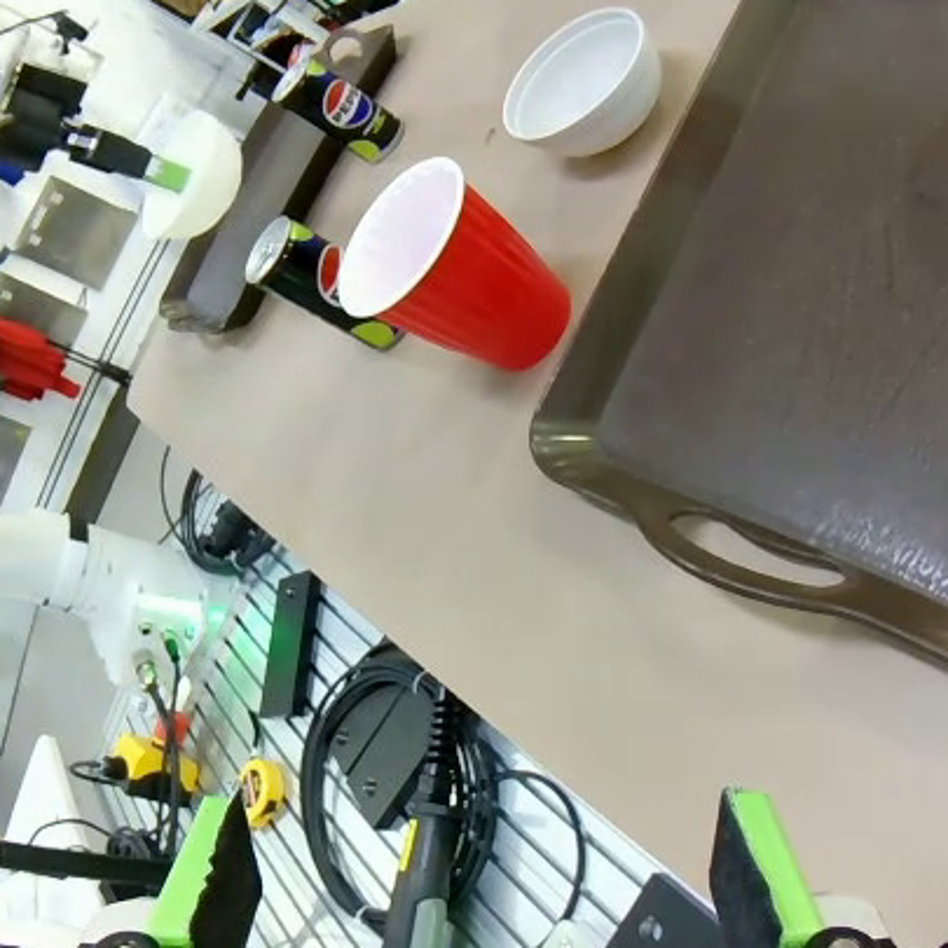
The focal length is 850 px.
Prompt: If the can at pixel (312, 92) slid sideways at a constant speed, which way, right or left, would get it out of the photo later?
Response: Right.

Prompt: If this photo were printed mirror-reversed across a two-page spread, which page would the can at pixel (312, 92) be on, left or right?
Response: Right.

